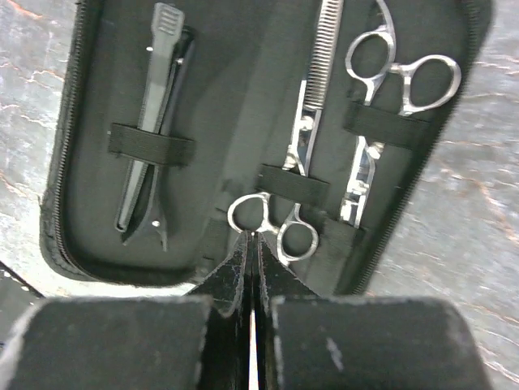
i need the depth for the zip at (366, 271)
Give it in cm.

The zip at (366, 271) sits about 19.0 cm away.

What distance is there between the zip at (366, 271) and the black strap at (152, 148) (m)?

That's roughly 0.150 m.

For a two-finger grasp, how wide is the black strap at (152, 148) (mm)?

About 18 mm.

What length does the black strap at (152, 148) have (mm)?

It's about 52 mm long.

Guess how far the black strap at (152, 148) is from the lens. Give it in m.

Maybe 0.193 m.

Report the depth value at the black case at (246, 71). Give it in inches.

Somewhere near 7.3 in.

